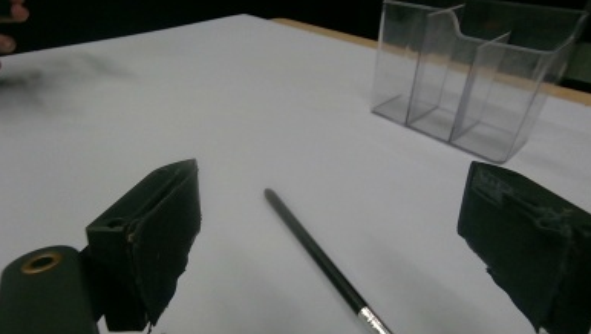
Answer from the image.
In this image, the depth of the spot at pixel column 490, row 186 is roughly 8.1 centimetres.
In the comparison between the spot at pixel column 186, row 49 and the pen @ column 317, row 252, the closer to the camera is the pen @ column 317, row 252.
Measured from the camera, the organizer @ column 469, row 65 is 23.8 centimetres away.
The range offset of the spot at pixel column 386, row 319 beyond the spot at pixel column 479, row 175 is 7.1 centimetres.
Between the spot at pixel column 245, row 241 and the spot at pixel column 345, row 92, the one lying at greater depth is the spot at pixel column 345, row 92.
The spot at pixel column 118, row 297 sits 6.4 centimetres from the camera.
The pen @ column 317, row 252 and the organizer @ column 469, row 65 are 17.3 centimetres apart.
